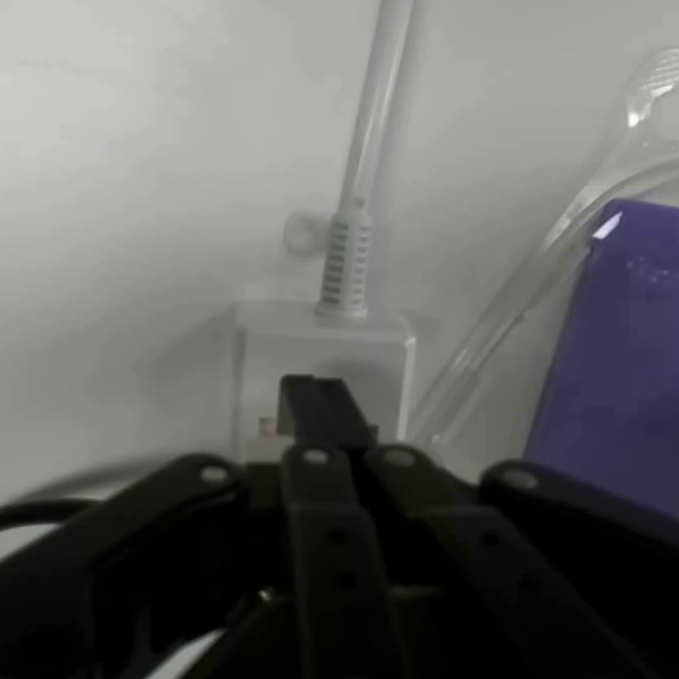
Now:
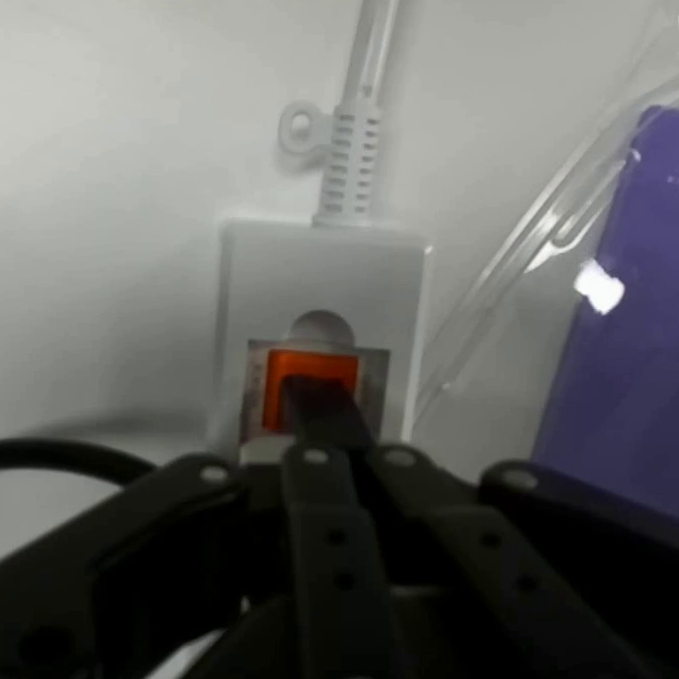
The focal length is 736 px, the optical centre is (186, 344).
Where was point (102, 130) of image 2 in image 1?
[131, 229]
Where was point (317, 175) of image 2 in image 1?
[318, 268]
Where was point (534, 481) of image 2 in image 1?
on the gripper
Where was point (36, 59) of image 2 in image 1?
[73, 171]
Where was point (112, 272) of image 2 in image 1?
[142, 347]
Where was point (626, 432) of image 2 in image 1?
[594, 478]
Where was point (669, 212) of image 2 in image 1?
[631, 290]
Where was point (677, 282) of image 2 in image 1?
[638, 350]
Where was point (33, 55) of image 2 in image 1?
[70, 167]
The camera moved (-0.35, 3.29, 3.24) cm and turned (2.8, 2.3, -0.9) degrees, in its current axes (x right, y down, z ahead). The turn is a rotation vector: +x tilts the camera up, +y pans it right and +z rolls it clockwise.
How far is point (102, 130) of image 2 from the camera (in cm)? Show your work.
Same point in image 1: (131, 229)
Lens distortion: small
With the camera's turn undone = (131, 229) rotated by (-2.8, -2.3, 0.9) degrees = (103, 264)
Parallax in y = 264 - 130 = 134 px
Pixels from centre = 264 - 344 = -80 px
Depth = (focal length × move down - pixels from centre × move ahead) / parallax = (736 × 3.29 - (-80) × 3.24) / 134 = (2421.44 - (-259.2)) / 134 = 2680.64 / 134 = 20.0 cm
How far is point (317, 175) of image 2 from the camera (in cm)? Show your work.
Same point in image 1: (318, 268)
Lens distortion: small
With the camera's turn undone = (318, 268) rotated by (-2.8, -2.3, 0.9) degrees = (288, 306)
Parallax in y = 306 - 175 = 131 px
Pixels from centre = 306 - 344 = -38 px
Depth = (focal length × move down - pixels from centre × move ahead) / parallax = (736 × 3.29 - (-38) × 3.24) / 131 = (2421.44 - (-123.12)) / 131 = 2544.56 / 131 = 19.4 cm
